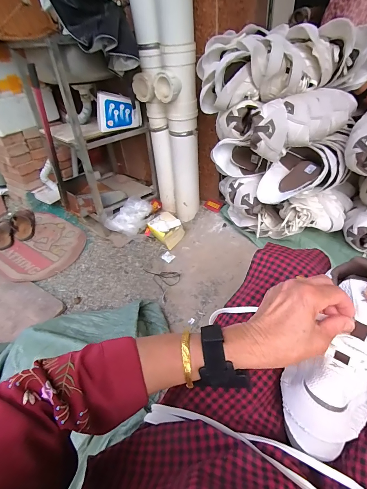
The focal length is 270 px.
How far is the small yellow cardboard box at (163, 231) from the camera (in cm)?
121.4
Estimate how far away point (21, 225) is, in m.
1.41
